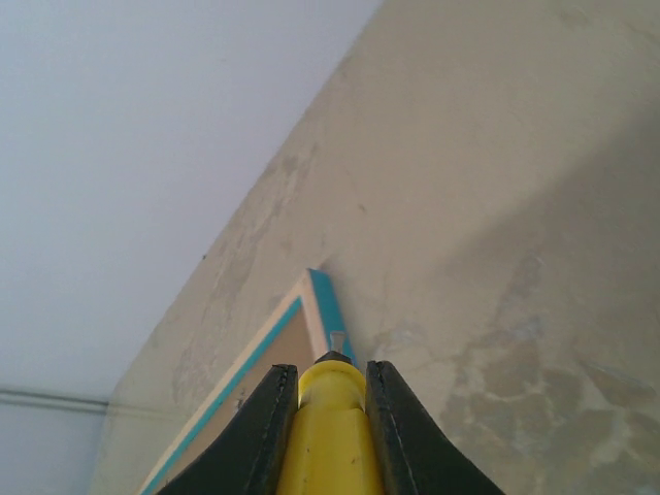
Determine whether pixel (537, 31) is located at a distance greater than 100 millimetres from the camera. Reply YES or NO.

YES

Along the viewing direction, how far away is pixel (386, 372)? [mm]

Depth: 84 millimetres.

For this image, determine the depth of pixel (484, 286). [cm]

Around 19.8 centimetres.

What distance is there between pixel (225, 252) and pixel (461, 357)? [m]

Looks like 0.419 metres.

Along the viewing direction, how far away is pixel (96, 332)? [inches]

Around 29.5 inches.

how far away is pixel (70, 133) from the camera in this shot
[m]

It's roughly 0.465 metres from the lens.

